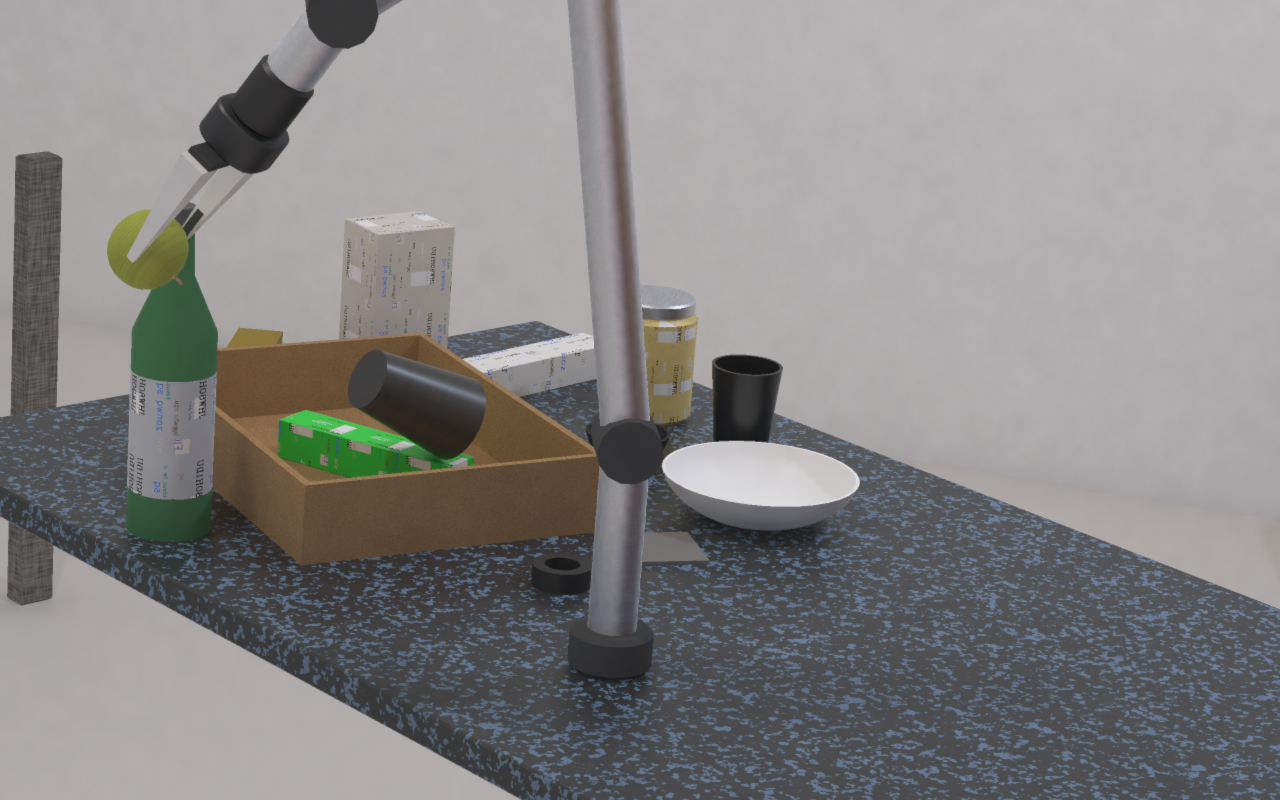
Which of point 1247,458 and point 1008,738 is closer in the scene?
point 1008,738

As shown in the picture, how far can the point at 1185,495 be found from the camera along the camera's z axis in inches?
236.83

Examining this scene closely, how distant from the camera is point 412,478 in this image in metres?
2.931

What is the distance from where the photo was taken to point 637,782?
2.513 meters

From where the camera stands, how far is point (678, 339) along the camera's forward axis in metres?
3.329

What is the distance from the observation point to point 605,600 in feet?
8.845

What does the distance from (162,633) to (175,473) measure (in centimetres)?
218.3

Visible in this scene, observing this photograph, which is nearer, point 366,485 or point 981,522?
point 366,485

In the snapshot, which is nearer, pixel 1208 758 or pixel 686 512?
pixel 1208 758

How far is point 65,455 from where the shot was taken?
10.285 feet

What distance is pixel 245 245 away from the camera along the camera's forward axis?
6436 millimetres

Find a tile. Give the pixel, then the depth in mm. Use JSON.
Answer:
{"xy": [671, 549], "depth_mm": 3003}

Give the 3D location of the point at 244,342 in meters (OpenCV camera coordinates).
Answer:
(-0.404, -0.059, 3.345)

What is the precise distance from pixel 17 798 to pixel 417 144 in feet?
6.994

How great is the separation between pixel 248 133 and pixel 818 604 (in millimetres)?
725

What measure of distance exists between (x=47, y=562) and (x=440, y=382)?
223.9 cm

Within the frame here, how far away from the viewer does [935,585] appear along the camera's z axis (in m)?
2.976

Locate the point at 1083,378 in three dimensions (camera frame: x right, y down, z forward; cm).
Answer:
(81.3, -3.9, 601.2)
